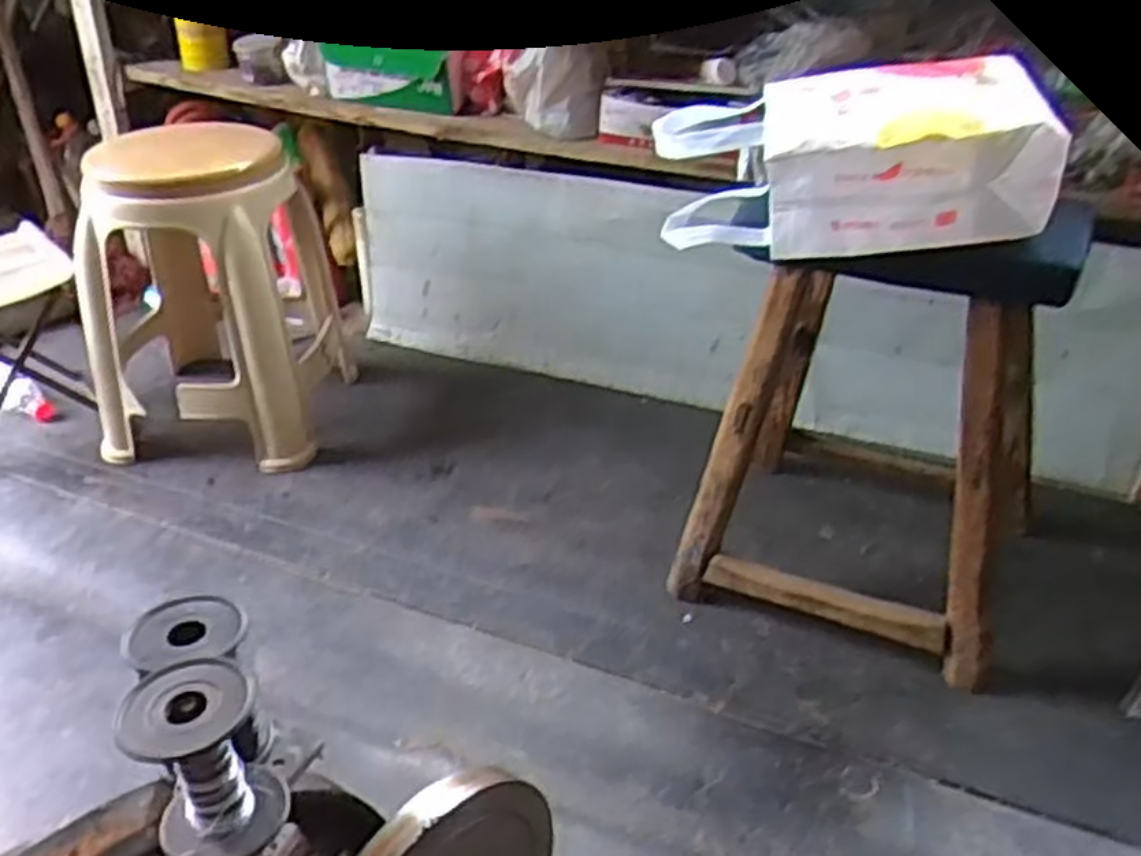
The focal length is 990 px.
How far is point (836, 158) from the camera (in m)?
0.870
